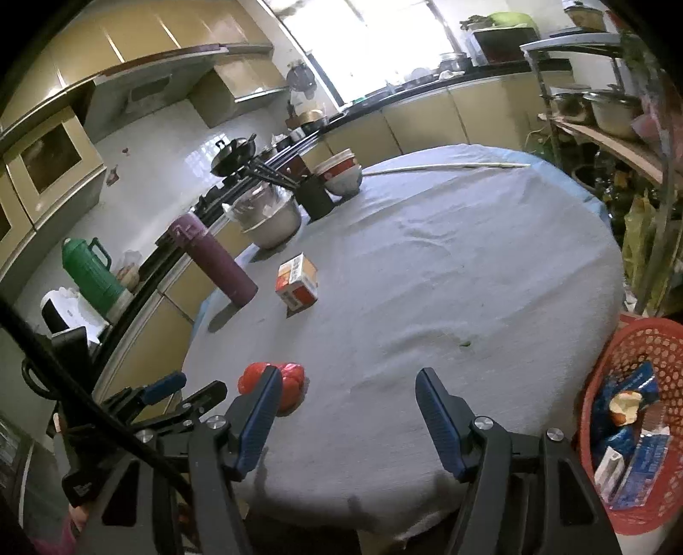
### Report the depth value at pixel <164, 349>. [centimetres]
It's 61.0 centimetres away.

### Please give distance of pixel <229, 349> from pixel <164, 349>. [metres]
0.360 metres

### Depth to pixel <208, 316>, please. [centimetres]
It's roughly 57.9 centimetres from the lens.

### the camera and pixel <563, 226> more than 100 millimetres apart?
Yes.

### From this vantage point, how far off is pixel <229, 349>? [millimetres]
It's about 429 millimetres away.

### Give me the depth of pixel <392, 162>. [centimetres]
It's 70.9 centimetres away.

